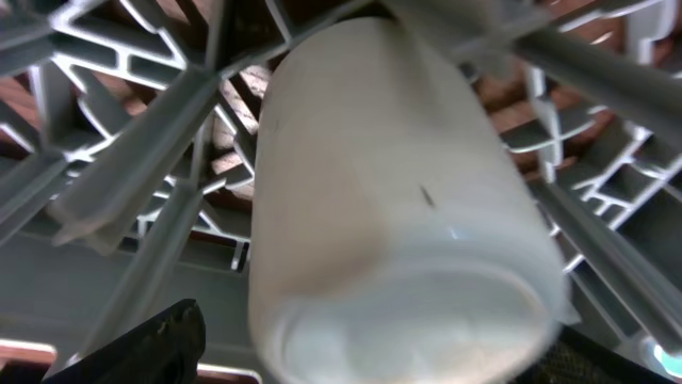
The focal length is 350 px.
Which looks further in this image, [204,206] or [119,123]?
[204,206]

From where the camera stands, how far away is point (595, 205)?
0.172m

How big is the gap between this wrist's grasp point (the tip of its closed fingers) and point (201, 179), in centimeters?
9.4

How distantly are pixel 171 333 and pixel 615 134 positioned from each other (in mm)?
189

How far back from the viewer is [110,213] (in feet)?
0.213

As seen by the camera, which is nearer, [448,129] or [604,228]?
[448,129]

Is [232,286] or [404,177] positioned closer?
[404,177]

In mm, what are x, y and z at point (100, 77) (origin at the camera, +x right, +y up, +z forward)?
(-93, 44, 131)

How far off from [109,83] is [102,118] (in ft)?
0.055

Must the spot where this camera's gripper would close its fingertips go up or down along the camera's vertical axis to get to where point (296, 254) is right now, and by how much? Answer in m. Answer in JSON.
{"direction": "up", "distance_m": 0.023}

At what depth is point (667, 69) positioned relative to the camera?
136mm

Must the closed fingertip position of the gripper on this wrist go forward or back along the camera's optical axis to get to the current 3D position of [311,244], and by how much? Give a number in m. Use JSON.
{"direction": "back", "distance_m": 0.034}

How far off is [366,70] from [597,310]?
185 mm

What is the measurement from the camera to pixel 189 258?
0.182m

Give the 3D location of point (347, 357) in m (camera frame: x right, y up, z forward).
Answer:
(0.001, -0.030, 0.062)

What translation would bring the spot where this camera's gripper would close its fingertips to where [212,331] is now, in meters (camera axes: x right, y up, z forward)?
(-0.060, -0.031, 0.065)

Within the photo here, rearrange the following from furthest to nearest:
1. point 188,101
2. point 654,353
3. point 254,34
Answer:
point 654,353 > point 254,34 > point 188,101

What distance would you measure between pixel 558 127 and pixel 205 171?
0.150 metres

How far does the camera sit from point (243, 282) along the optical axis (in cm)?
18.3

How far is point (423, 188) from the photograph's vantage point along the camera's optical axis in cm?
6.0

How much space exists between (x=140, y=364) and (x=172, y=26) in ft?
0.351

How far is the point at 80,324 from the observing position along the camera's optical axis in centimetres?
14.4

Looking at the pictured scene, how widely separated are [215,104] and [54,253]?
0.115 metres

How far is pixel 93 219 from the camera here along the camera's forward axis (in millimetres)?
62

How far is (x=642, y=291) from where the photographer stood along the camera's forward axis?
11.5 cm

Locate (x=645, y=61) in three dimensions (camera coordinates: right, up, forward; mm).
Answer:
(115, 50, 130)

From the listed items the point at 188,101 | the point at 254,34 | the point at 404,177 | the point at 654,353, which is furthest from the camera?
the point at 654,353
